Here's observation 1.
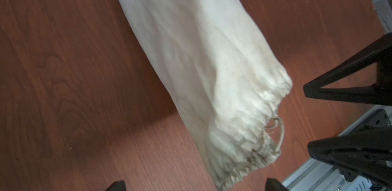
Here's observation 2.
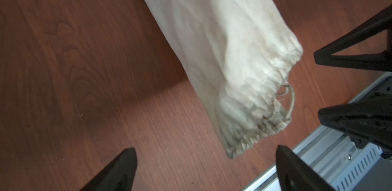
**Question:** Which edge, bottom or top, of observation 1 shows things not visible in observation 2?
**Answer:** Top.

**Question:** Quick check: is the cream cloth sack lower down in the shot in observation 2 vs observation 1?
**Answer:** No.

